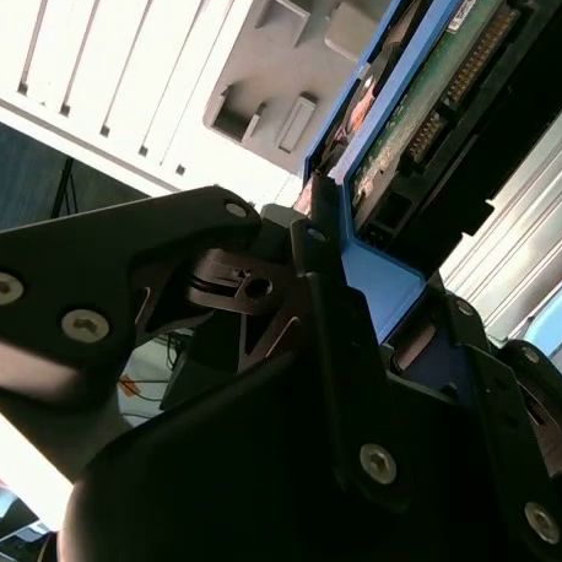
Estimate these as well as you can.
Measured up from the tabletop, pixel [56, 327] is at 16.8 inches.
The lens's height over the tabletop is 18.9 inches.
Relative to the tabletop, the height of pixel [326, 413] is 16.9 inches.
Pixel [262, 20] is 0.7 inches above the tabletop.
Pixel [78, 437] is 17.1 inches above the tabletop.
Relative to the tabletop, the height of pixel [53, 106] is 0.0 inches.
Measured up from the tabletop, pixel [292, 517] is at 17.4 inches.
